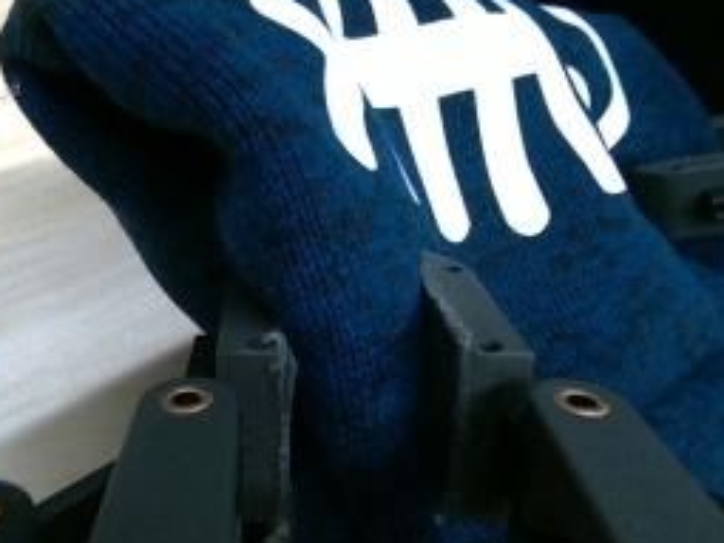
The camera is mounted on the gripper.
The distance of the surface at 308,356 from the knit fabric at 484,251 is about 0.056 m.
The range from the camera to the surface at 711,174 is 0.185 m.
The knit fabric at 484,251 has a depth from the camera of 0.125 m.
